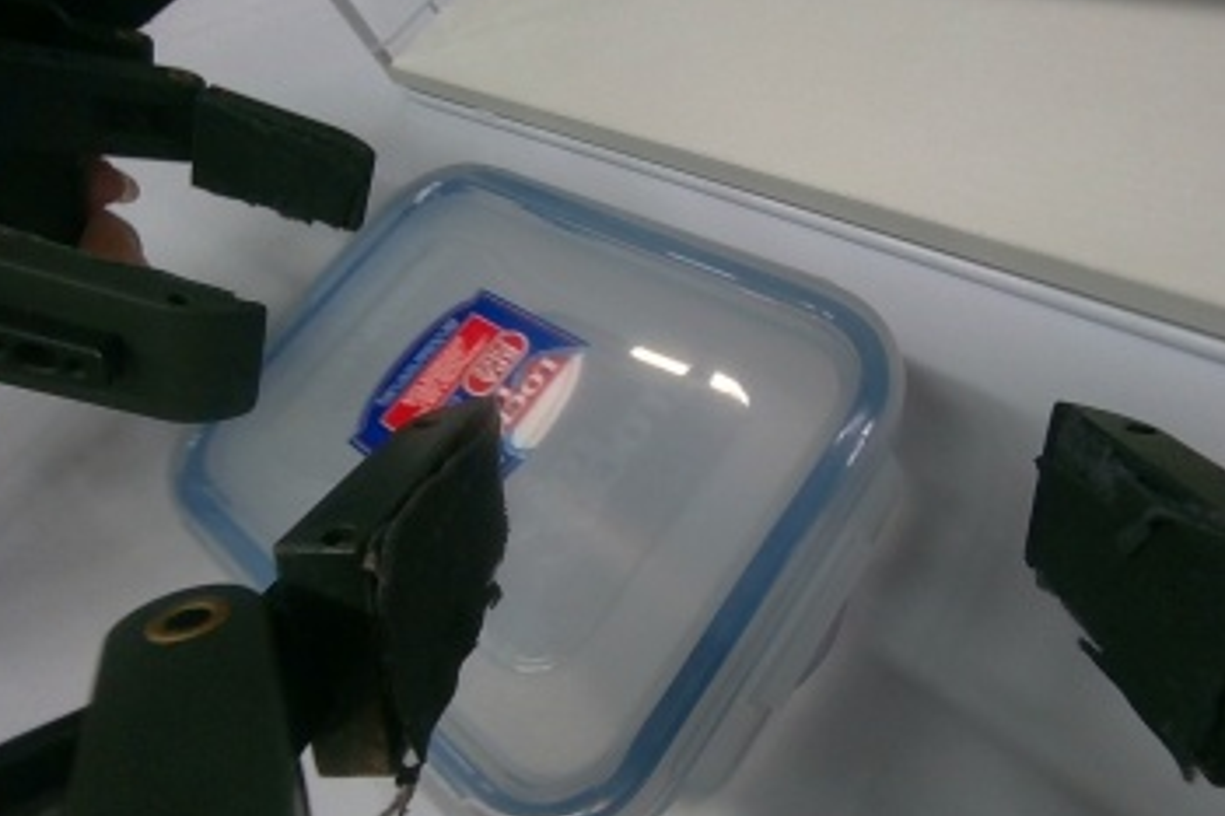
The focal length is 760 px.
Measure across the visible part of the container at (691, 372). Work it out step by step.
Actual span ~ 12.7 cm
Edge pixels: (312, 287), (803, 677)
Span in the image = sqrt((803 - 312)**2 + (677 - 287)**2) = 627 px
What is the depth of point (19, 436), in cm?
25.5
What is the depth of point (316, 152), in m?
0.19
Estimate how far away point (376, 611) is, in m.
0.06
